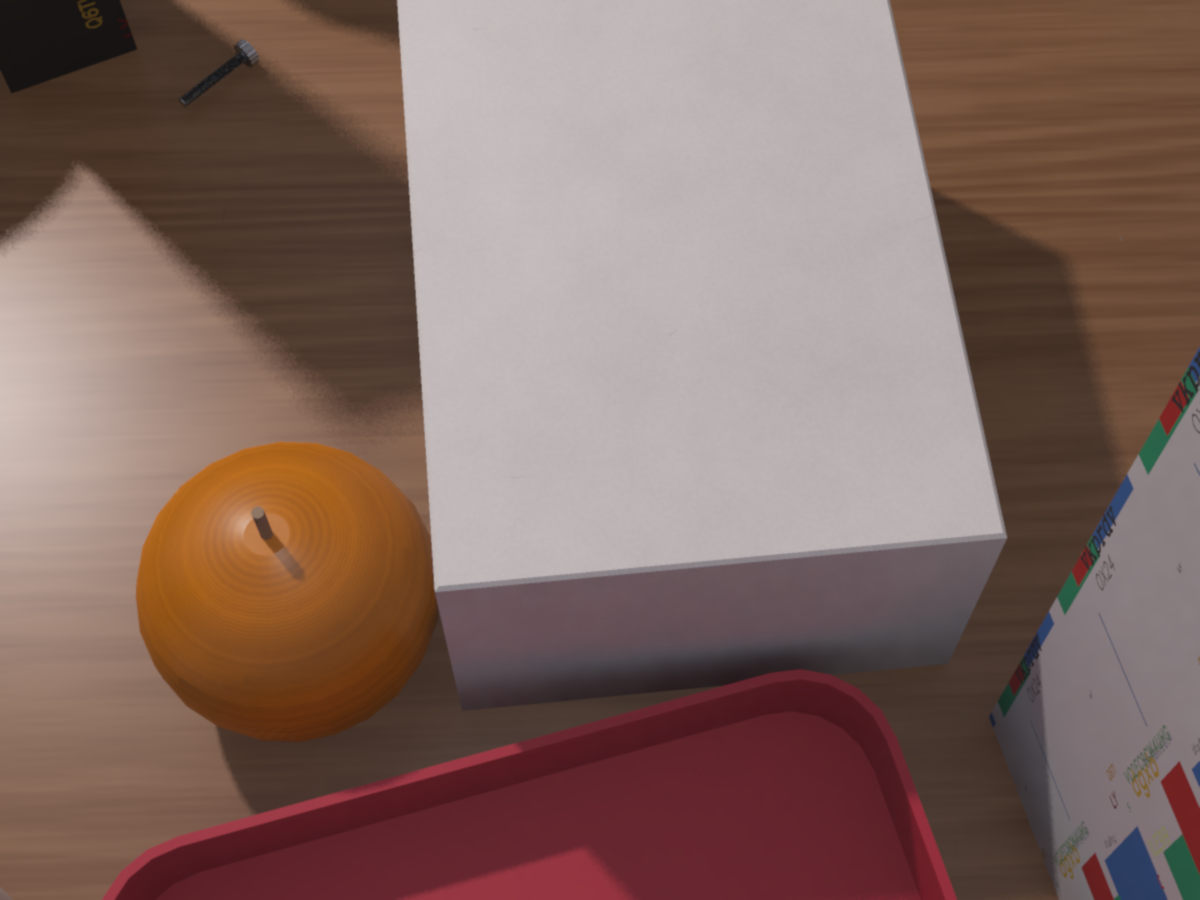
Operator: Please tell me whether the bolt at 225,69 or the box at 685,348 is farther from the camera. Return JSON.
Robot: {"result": "bolt"}
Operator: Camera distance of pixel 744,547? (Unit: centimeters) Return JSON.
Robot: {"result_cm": 34.3}
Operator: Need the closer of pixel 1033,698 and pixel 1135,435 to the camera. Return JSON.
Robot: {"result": "pixel 1033,698"}
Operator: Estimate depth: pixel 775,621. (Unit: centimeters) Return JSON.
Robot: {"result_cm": 37.1}
